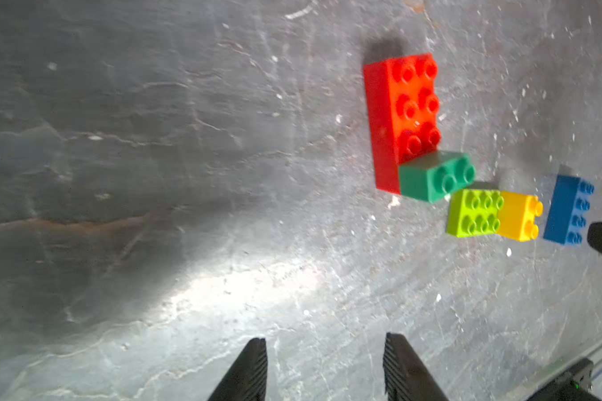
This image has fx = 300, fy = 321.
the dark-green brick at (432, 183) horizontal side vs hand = right
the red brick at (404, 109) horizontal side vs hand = right
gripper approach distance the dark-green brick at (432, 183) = 6.3 centimeters
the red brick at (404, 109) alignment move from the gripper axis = 3.8 centimeters to the right / 5.6 centimeters up
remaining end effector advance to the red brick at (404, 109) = 8.1 centimeters
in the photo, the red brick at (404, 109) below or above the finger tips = above
